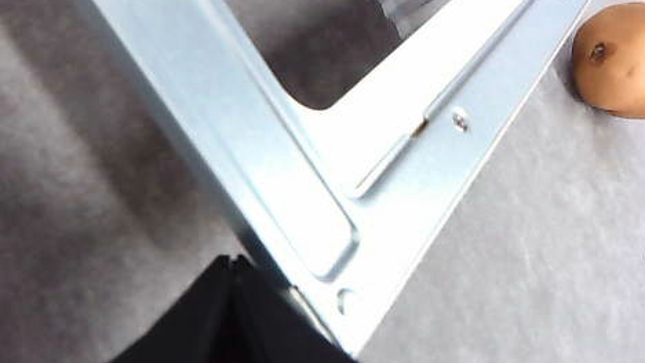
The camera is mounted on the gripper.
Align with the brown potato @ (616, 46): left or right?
right
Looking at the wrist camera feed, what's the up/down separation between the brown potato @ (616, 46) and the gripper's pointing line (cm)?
up: 0.6
